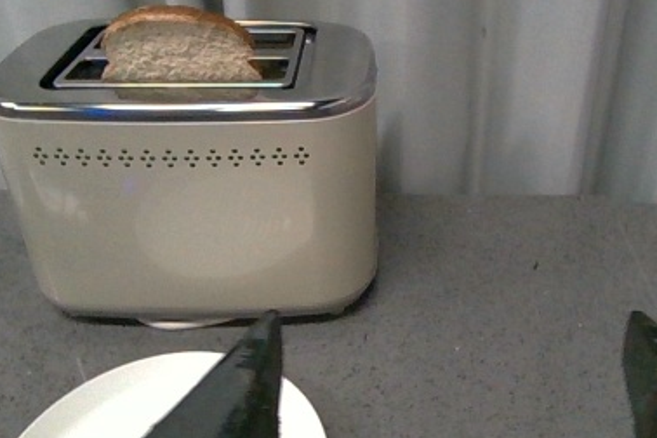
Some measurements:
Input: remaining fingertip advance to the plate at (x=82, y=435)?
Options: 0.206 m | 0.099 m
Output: 0.206 m
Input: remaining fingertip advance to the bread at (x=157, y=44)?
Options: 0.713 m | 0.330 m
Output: 0.330 m
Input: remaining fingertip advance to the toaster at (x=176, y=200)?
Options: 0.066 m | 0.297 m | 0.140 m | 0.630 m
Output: 0.297 m
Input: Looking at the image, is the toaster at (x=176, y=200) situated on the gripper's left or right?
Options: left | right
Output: left
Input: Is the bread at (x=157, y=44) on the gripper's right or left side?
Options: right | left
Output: left
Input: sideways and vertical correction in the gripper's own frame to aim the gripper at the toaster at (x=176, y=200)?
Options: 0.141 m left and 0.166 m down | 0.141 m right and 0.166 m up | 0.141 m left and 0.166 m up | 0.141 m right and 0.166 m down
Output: 0.141 m left and 0.166 m down
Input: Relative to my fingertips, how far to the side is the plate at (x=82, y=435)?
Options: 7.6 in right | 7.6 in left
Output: 7.6 in left
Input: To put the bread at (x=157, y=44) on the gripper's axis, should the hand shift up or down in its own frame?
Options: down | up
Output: down
